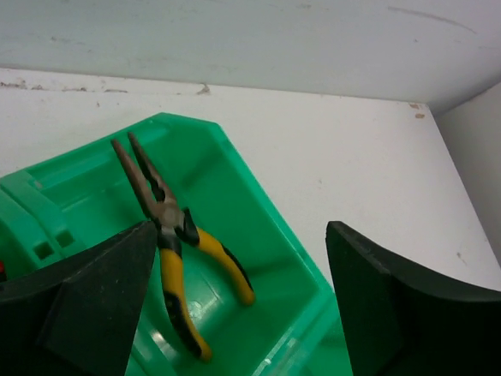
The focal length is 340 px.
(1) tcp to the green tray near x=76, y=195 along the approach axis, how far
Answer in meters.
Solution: 0.056 meters.
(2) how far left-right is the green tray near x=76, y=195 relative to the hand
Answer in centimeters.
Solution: Left 11.2 centimeters.
